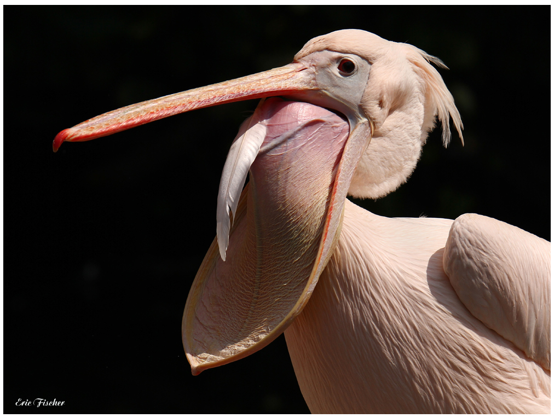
viewer distance to the feather located at (237, 174): 104 centimetres
the point at (420, 266) distance to camera: 114 centimetres
true distance the point at (302, 82) to the feather located at (237, 174): 16 centimetres
distance camera to the point at (302, 82): 110 centimetres
Distance (the point at (386, 93), the point at (420, 266)): 24 centimetres
